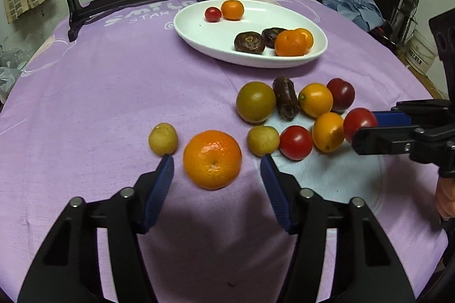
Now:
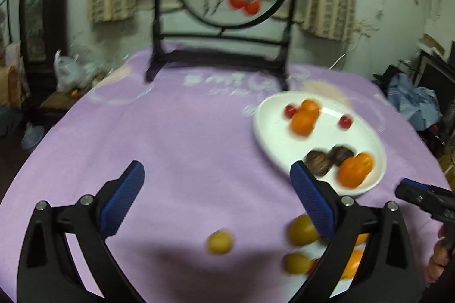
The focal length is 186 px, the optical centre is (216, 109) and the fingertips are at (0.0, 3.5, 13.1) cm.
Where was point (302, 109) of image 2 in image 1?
[223, 9]
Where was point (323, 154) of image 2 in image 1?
[254, 33]
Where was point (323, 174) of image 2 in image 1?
[258, 50]
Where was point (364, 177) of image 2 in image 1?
[303, 48]
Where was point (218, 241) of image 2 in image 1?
[159, 137]
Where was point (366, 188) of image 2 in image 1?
[308, 56]
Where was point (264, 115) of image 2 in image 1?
[184, 19]
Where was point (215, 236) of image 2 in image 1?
[154, 132]
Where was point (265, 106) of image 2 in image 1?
[184, 13]
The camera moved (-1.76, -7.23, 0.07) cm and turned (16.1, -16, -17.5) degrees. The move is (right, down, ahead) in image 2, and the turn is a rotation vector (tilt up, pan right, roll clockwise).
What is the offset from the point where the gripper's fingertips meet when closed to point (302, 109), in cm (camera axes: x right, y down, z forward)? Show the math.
Match in image 1: (223, 9)
Lens distortion: too large to triangulate
Depth ≈ 33.1 cm
Right of the camera ≈ 16.5 cm
Down from the camera ≈ 0.0 cm
Offset = (right, down, depth) − fingertips = (16.5, 0.0, 33.1) − (0.0, 3.5, 13.1) = (16.5, -3.5, 20.0) cm
Between the fingers? no
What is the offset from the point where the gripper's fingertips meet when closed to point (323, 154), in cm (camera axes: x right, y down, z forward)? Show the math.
Match in image 1: (254, 33)
Lens distortion: too large to triangulate
Depth ≈ 22.6 cm
Right of the camera ≈ 15.2 cm
Down from the camera ≈ 6.3 cm
Offset = (right, down, depth) − fingertips = (15.2, 6.3, 22.6) − (0.0, 3.5, 13.1) = (15.2, 2.8, 9.5) cm
Between the fingers? no
